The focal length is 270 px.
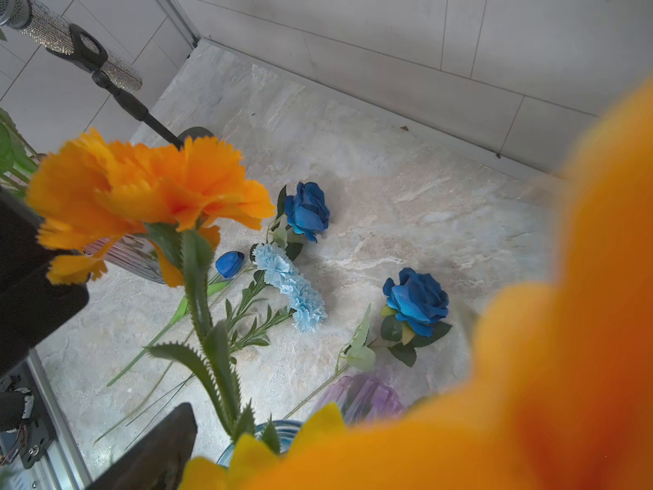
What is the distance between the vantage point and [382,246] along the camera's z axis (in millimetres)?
384

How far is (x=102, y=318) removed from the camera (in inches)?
20.11

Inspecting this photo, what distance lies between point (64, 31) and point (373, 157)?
0.424m

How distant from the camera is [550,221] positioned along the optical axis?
32.9cm

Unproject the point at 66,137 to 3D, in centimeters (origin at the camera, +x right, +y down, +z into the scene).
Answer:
(-58.1, -22.3, 61.4)

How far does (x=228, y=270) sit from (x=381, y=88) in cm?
34.4

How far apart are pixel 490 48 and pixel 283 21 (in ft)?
1.041

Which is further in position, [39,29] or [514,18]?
[39,29]

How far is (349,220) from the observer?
1.354 feet

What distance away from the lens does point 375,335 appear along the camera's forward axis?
0.349 metres

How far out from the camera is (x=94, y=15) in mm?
559

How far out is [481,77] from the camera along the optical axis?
0.302 metres

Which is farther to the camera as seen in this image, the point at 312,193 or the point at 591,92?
the point at 312,193

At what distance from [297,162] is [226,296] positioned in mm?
241

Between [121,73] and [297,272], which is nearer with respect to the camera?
[297,272]

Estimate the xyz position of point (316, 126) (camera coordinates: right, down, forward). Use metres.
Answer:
(-0.019, -0.192, 0.488)

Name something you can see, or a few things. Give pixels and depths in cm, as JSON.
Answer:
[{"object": "tulip bud", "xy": [230, 264], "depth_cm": 42.7}, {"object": "carnation spray", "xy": [290, 284], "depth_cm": 36.1}]

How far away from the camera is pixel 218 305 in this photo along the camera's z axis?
1.439ft
